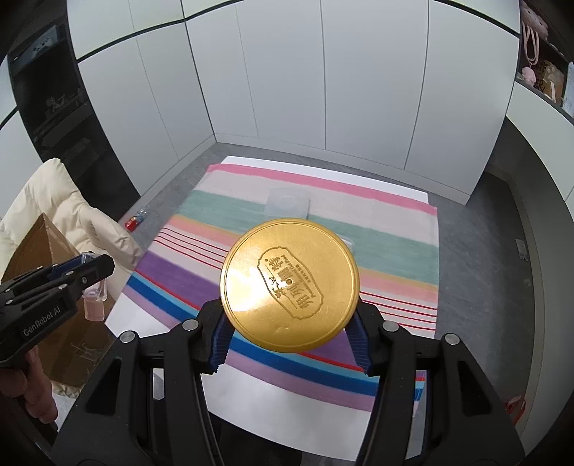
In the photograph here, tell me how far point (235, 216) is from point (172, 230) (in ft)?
0.482

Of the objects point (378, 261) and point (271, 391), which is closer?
point (271, 391)

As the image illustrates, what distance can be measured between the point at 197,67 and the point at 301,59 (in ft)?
2.526

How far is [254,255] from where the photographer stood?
9.2 centimetres

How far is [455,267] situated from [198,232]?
1.021m

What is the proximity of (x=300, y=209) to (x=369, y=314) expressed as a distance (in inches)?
13.04

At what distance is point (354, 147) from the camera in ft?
3.713

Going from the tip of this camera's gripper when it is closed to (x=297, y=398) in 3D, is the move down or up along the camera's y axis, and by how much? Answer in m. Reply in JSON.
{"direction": "down", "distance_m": 0.195}

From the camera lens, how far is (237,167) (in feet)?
1.834

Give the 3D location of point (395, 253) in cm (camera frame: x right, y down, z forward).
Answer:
(19.0, 5.0, 35.7)

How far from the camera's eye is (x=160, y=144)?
1160 mm

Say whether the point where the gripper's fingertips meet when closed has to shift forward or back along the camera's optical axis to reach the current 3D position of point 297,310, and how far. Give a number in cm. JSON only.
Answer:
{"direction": "back", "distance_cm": 4.8}

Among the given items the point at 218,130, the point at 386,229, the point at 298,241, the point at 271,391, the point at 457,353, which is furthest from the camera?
the point at 218,130

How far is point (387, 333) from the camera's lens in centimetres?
6.9

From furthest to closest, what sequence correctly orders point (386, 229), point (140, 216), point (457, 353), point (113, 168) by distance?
point (140, 216), point (113, 168), point (386, 229), point (457, 353)

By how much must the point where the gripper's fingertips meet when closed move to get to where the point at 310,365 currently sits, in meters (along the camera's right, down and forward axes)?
(0.029, 0.156, 0.130)

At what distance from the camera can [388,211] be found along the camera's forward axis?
0.418m

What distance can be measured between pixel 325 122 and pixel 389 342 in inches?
47.78

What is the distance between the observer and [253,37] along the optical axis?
840 millimetres

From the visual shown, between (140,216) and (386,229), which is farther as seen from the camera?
(140,216)

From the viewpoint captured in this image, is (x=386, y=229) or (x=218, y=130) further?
(x=218, y=130)

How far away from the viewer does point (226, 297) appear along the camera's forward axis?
0.085m

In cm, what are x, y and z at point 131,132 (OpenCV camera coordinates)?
(-89.3, -53.3, 93.5)

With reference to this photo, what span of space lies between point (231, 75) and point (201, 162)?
0.648 metres

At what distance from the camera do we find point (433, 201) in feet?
3.376

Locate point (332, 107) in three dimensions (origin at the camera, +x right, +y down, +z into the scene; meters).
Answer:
(0.226, -0.614, 1.008)

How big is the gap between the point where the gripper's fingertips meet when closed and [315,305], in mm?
49
